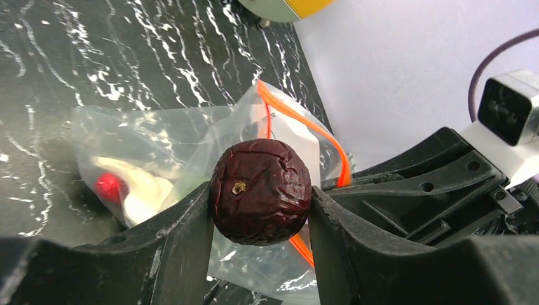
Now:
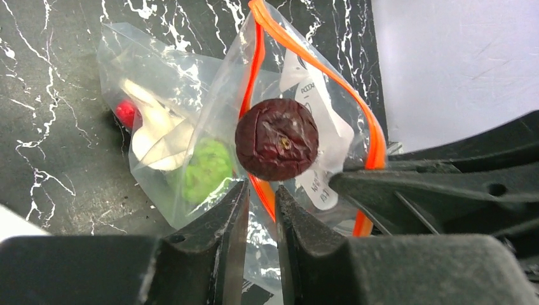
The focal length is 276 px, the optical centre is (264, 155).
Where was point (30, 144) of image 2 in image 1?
[31, 234]
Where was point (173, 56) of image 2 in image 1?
[144, 126]
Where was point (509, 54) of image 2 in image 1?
[414, 71]
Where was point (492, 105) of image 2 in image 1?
[413, 111]
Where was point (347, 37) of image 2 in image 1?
[287, 75]
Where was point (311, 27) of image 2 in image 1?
[254, 74]
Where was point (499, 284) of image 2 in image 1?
on the gripper
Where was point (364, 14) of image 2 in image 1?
[296, 53]
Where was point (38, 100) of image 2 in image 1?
[33, 192]
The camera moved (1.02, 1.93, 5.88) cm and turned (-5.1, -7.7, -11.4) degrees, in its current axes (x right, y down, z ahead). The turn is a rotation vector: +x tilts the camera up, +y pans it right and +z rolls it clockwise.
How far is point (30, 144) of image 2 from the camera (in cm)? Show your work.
In image 1: (31, 234)
Lens distortion: small
Without the rotation = (31, 234) rotated by (5.1, 7.7, 11.4) degrees = (84, 163)
Parallax in x = 84 - 30 = 54 px
Pixels from centre = 84 - 264 = -180 px
Depth = (focal length * move right - pixels from centre * move ahead) / parallax = (276 * 1.02 - (-180) * 5.88) / 54 = (281.52 - (-1058.4)) / 54 = 1339.92 / 54 = 24.8 cm
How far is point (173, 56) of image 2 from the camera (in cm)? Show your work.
In image 1: (144, 126)
Lens distortion: small
Without the rotation = (144, 126) rotated by (5.1, 7.7, 11.4) degrees = (194, 84)
Parallax in y = 84 - 56 = 28 px
Pixels from centre = 84 - 155 = -71 px
Depth = (focal length * move down - pixels from centre * move ahead) / parallax = (276 * 1.93 - (-71) * 5.88) / 28 = (532.68 - (-417.48)) / 28 = 950.16 / 28 = 33.9 cm
